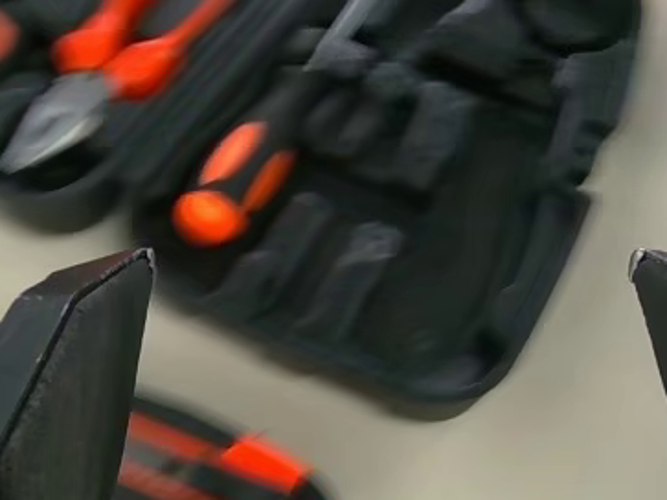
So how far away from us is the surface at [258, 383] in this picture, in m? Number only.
0.243
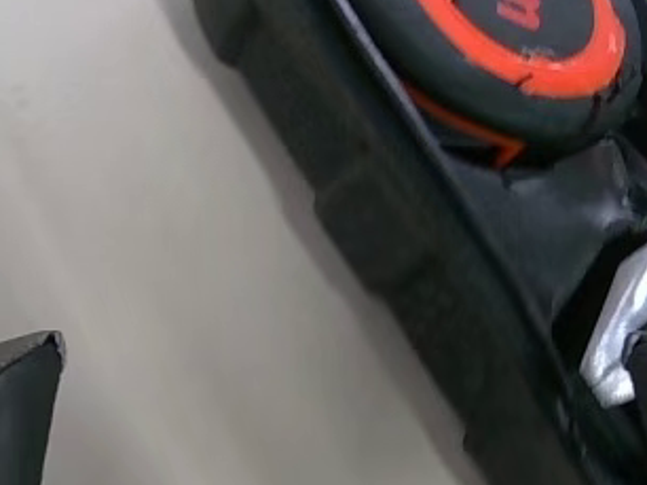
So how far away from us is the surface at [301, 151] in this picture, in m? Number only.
0.142
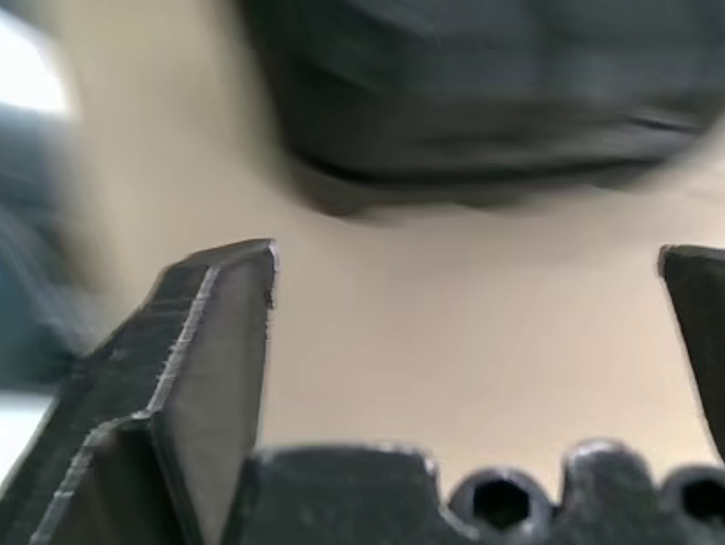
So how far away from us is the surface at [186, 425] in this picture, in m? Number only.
0.065
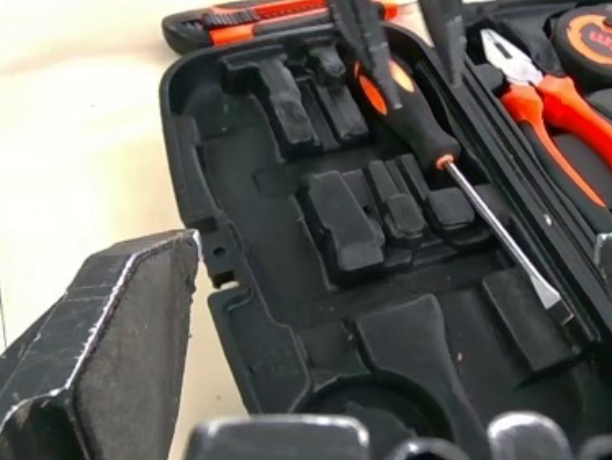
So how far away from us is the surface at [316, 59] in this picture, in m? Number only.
0.338
